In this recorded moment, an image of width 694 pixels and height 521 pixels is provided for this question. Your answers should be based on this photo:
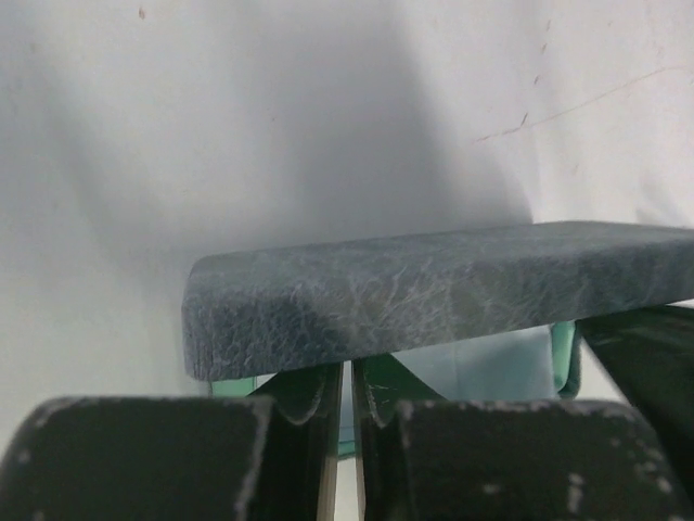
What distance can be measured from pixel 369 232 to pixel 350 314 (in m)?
0.093

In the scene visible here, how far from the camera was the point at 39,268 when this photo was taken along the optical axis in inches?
5.54

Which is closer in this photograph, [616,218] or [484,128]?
[484,128]

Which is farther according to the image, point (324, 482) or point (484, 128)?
point (484, 128)

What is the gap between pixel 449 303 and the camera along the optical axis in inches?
3.66

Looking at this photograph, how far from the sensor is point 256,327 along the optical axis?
8.1 cm

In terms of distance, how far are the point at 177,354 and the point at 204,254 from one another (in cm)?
3.8

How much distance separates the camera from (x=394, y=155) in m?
0.177

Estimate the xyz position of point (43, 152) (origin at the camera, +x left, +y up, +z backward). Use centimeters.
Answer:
(10.2, 3.7, -13.9)

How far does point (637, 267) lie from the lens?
0.360 ft

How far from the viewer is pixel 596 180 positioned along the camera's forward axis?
21.1 centimetres

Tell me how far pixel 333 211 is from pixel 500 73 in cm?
10.1

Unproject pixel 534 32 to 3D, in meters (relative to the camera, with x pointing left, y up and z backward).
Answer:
(-0.085, 0.107, -0.195)

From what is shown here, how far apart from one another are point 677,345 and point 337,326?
0.292 ft

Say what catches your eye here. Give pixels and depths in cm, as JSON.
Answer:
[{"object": "grey rectangular felt case", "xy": [434, 288], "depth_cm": 9.2}]

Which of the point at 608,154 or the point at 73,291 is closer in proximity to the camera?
the point at 73,291

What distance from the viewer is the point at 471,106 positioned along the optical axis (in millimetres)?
187

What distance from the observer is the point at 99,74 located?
0.467ft
